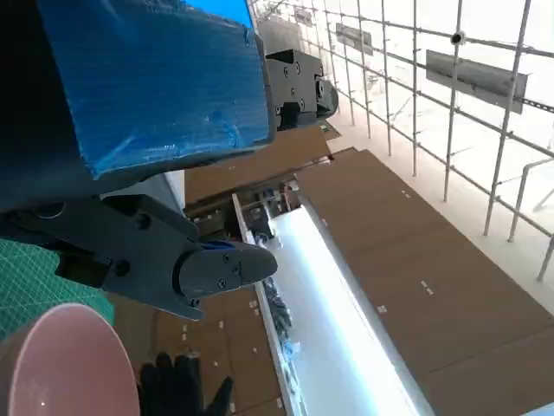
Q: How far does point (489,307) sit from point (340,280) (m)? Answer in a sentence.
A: Point (340,280) and point (489,307) are 1.05 m apart.
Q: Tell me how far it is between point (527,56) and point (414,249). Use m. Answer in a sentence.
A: Measured point to point, point (527,56) and point (414,249) are 1.54 m apart.
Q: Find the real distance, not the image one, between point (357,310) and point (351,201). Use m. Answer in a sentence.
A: A straight line from point (357,310) to point (351,201) would be 1.13 m long.
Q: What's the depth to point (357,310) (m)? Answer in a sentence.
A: Along the camera's viewing axis, point (357,310) is 2.51 m out.
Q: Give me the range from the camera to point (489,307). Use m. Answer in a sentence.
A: Point (489,307) is at a depth of 2.12 m.
